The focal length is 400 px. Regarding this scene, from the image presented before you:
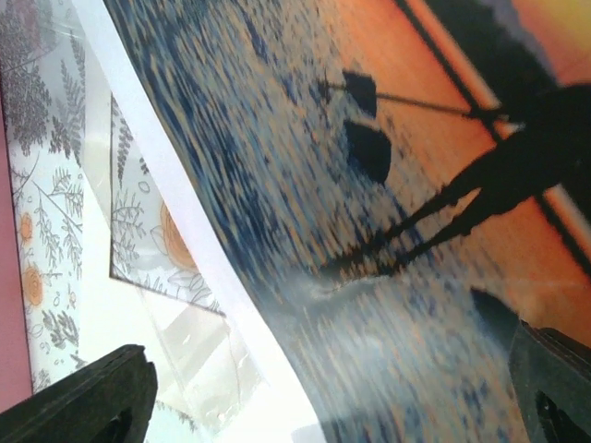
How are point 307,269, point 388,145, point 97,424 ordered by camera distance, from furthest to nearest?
point 307,269
point 388,145
point 97,424

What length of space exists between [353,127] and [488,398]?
82mm

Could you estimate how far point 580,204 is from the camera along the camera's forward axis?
3.25 inches

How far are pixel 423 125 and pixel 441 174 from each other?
0.014m

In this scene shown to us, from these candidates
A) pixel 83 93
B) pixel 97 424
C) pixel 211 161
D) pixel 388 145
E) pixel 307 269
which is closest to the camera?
pixel 97 424

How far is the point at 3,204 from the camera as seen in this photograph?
0.286 metres

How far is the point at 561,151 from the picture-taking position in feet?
0.277

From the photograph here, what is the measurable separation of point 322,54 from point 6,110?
266mm

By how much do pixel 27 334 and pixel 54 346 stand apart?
44mm

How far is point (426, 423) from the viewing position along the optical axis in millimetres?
108

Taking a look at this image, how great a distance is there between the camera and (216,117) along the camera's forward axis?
15.3 centimetres

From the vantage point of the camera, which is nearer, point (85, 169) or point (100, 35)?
point (100, 35)

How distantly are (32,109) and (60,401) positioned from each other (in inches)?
9.92

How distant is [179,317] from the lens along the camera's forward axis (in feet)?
0.585

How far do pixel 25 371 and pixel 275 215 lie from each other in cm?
25.8

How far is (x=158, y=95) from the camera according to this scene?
176mm

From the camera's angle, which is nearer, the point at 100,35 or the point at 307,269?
the point at 307,269

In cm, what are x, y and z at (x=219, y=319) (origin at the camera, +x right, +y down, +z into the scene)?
(-3.0, 4.0, 16.2)

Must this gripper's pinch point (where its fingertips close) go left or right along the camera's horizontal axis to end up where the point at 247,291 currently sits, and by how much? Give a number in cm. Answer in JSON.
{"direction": "left", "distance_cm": 2.7}

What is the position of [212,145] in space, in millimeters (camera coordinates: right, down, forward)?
(-31, -29, 155)

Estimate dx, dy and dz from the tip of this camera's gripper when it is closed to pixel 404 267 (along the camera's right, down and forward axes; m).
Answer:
(0.021, -0.022, 0.015)

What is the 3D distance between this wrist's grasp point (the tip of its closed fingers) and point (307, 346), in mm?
40

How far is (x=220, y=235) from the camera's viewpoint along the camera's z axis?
6.16 inches

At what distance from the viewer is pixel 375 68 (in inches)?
4.39

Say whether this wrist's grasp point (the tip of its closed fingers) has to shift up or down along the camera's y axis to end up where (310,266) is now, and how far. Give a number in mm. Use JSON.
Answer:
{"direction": "up", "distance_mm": 20}

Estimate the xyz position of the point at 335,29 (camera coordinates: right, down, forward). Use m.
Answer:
(0.012, -0.058, 0.119)

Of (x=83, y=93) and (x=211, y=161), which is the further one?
(x=83, y=93)
